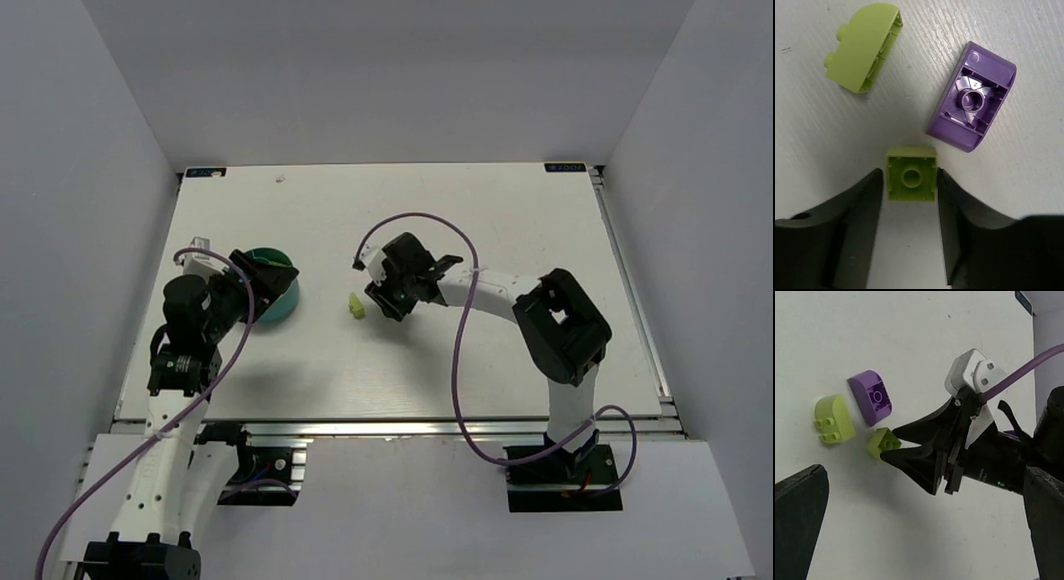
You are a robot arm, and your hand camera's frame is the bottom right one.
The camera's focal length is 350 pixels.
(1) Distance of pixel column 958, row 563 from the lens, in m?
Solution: 0.562m
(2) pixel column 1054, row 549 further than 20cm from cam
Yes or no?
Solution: no
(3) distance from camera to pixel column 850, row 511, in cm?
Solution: 40.7cm
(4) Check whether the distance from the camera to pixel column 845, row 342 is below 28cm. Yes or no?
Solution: no
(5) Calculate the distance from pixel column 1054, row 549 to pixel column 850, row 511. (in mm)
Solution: 327mm
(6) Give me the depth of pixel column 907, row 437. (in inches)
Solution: 16.9in
